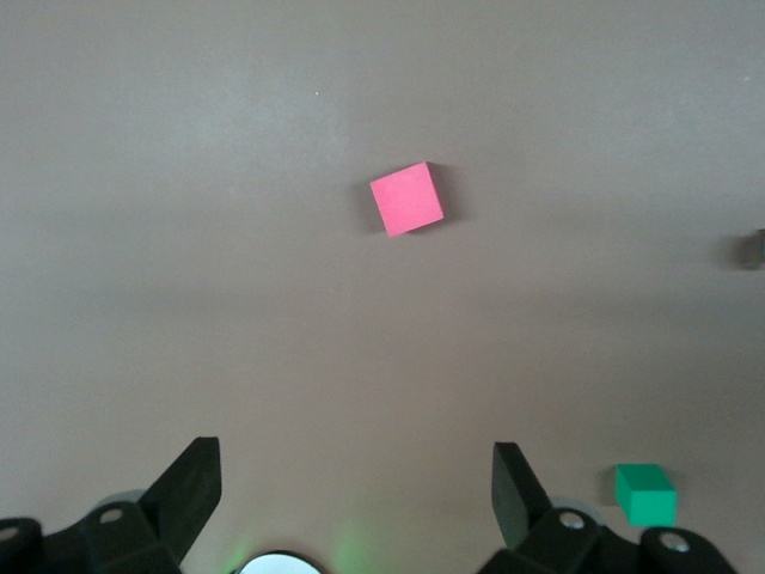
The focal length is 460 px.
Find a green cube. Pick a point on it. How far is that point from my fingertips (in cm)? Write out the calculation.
Where the fingertips would meet: at (357, 467), depth ≈ 16.4 cm
Green cube: at (647, 496), depth ≈ 53.3 cm
Ahead = object depth − fingertip depth = 53.3 − 16.4 = 36.9 cm
Right of the fingertips ≈ 31.4 cm
Down from the fingertips ≈ 17.6 cm
Total distance = √(ahead² + right² + down²) = √(36.9² + 31.4² + 17.6²) = 51.5 cm
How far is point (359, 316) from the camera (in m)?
0.570
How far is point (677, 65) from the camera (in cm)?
45.5
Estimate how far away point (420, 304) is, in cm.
55.6
